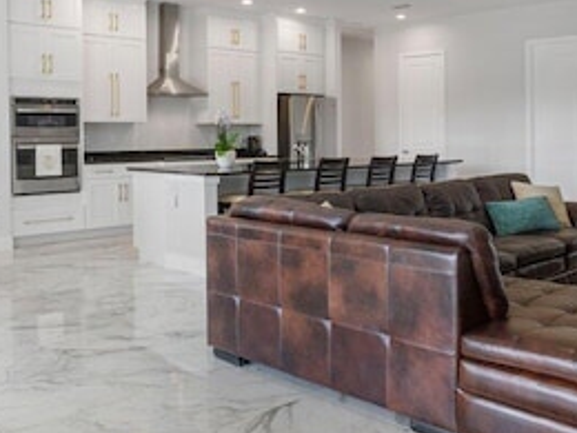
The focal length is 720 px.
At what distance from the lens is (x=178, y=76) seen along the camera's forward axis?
879 centimetres

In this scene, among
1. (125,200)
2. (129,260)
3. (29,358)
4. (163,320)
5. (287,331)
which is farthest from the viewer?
(125,200)

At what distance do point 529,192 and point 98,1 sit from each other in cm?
517

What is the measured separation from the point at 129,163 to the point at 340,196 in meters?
4.45

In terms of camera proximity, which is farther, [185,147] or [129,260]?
[185,147]

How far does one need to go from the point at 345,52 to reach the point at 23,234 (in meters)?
6.49

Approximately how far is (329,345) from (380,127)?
7.69 meters

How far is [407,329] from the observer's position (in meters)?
2.68

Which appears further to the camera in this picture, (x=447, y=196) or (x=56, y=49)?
(x=56, y=49)

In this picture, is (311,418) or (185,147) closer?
(311,418)

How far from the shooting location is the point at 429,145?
972 cm

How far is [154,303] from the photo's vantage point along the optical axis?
4.94 meters

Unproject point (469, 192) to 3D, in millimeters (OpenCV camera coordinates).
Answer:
(1264, -176, 4903)

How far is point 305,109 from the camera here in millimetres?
9504

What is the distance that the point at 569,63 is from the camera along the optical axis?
809cm

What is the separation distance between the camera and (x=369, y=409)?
3.02 m

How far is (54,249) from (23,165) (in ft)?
2.90

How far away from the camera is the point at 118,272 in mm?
6042

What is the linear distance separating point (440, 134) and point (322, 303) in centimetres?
699

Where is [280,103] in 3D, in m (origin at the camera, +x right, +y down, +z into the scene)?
(-0.09, -1.50, 9.36)

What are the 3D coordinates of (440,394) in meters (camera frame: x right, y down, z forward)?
(0.55, 0.63, 2.61)

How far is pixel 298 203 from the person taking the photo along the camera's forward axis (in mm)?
3275

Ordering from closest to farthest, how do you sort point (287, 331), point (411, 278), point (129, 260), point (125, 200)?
point (411, 278)
point (287, 331)
point (129, 260)
point (125, 200)
